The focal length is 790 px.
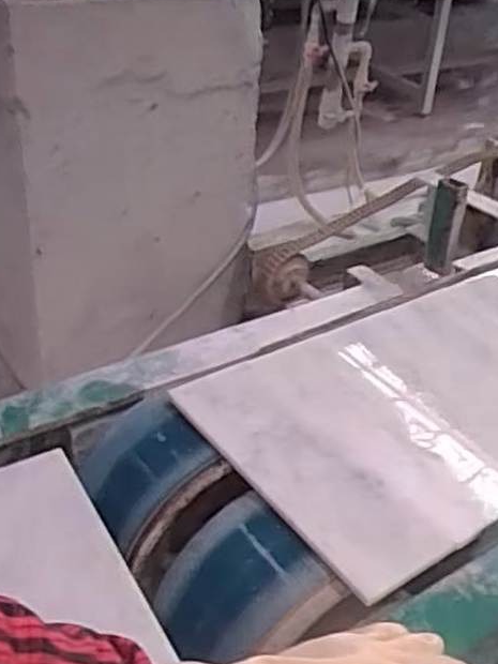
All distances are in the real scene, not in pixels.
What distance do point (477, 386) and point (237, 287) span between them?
112.9 centimetres

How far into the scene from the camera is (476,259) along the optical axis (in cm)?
105.9

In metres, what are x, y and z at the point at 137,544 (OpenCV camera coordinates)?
(-0.102, 0.196, 0.732)

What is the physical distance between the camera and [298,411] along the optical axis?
765 mm

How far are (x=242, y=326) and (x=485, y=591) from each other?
0.430 metres

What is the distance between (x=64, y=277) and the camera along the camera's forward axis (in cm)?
172.0

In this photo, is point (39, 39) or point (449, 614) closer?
point (449, 614)

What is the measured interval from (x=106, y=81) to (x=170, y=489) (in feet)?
3.322

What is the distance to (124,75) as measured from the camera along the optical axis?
1559 mm

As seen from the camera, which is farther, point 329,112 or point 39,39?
point 329,112

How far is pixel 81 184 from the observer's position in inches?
63.02

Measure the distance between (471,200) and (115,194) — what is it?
0.739 meters

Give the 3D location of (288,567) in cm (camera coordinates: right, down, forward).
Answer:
(3.3, 19.6, 65.6)

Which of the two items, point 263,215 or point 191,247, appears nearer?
point 191,247

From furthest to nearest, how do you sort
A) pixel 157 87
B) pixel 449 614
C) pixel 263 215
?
pixel 263 215 > pixel 157 87 > pixel 449 614

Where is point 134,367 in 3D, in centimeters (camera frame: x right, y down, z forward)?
(-12.6, 4.0, 87.8)

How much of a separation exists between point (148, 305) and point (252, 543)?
4.010ft

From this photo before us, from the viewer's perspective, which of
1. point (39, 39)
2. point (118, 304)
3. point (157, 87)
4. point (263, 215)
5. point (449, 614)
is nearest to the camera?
point (449, 614)

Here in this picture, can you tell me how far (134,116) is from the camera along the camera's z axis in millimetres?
1563

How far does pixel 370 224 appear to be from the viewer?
2.543 meters

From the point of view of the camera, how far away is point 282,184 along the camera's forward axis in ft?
9.540

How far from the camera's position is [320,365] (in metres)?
0.850

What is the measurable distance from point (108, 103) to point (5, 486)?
0.951 metres
